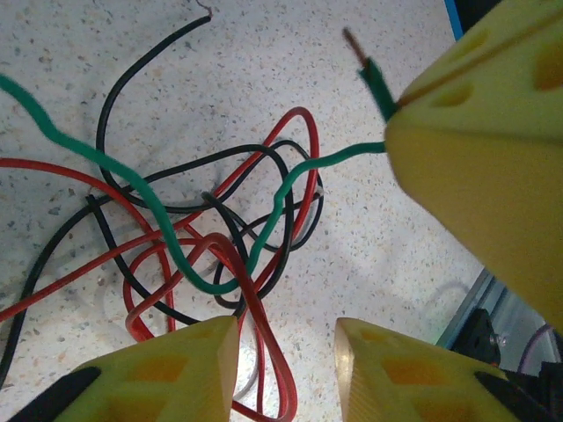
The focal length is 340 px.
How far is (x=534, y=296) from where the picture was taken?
0.136ft

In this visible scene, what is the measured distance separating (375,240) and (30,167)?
227mm

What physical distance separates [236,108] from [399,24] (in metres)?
0.241

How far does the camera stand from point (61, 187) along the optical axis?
5.52 inches

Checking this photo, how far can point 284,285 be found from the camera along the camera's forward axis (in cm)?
21.0

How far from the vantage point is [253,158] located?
0.664 ft

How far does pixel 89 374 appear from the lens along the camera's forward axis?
0.205 ft

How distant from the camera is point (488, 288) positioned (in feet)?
1.341

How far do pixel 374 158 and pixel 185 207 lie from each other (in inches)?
6.87

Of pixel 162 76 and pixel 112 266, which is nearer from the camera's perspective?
pixel 112 266

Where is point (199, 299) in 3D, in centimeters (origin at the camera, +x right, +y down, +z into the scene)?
(-4.2, 4.5, 17.3)

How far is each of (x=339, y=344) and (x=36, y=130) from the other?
0.141 m

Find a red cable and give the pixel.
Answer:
(259,326)

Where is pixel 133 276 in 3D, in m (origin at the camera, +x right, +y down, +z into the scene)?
(-0.065, 0.029, 0.150)

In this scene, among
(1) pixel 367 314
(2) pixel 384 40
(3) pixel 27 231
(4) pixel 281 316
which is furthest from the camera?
(2) pixel 384 40

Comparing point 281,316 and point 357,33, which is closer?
point 281,316

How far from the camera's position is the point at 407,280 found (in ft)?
0.973

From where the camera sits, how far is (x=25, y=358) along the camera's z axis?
0.415 ft
